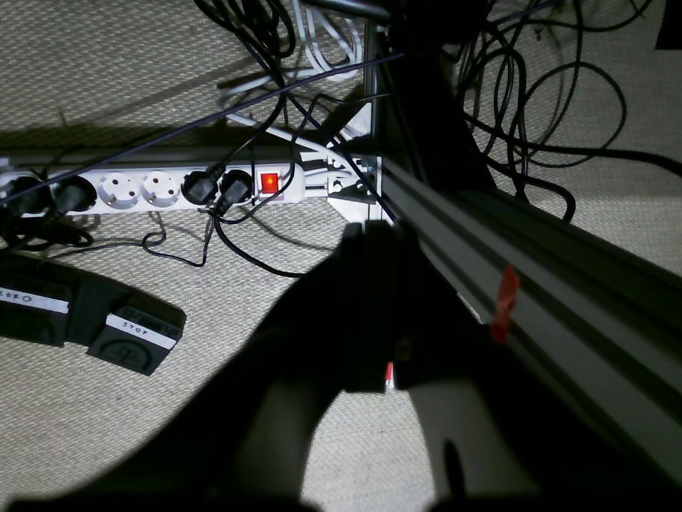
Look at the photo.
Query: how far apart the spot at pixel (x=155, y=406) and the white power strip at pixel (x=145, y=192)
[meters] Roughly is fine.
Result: Estimated: 0.42 metres.
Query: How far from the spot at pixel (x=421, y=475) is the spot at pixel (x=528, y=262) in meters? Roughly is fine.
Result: Best guess: 0.85 metres.
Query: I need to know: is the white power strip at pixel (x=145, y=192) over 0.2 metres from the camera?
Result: Yes.
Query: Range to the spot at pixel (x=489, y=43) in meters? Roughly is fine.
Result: I'd estimate 0.53 metres.
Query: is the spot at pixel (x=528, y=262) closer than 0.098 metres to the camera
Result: No.
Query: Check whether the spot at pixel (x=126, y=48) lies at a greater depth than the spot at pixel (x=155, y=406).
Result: No.
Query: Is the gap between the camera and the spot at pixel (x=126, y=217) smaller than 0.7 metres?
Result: Yes.
